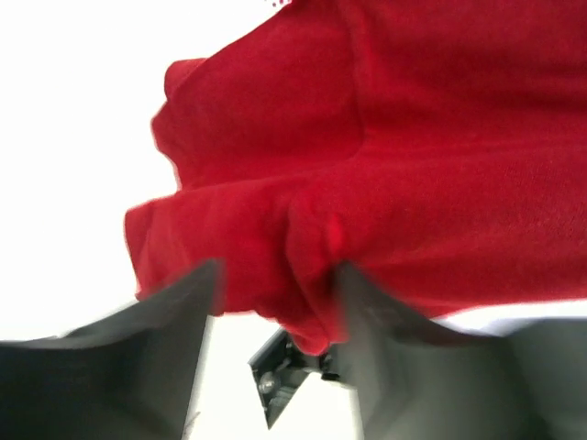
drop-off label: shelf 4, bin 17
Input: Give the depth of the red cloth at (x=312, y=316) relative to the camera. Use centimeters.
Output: About 13.6 cm from the camera.
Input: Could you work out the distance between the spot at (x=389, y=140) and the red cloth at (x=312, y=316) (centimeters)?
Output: ~7.8 cm
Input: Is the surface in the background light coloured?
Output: Yes, it's white.
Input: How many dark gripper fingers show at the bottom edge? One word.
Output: Two
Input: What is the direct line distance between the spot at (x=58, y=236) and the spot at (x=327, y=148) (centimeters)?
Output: Somewhere around 24.1 cm.
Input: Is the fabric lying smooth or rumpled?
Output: Rumpled, with folds.
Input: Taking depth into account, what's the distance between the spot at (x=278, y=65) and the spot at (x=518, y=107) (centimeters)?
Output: About 10.0 cm apart.
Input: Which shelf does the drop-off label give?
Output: The label gives shelf 4.
